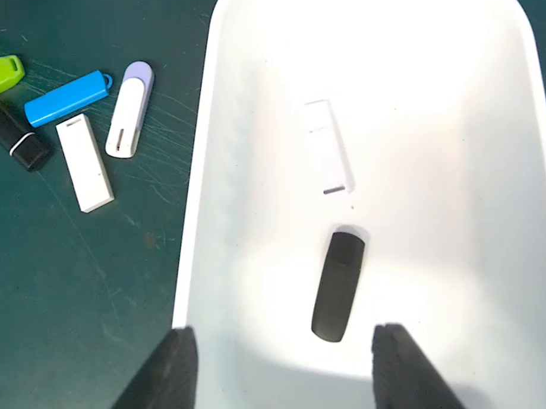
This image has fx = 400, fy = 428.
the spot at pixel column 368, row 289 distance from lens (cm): 24.1
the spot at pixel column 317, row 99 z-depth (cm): 26.1
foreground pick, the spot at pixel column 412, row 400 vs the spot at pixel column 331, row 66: spot at pixel column 412, row 400
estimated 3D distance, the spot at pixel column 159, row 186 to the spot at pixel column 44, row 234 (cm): 7.3
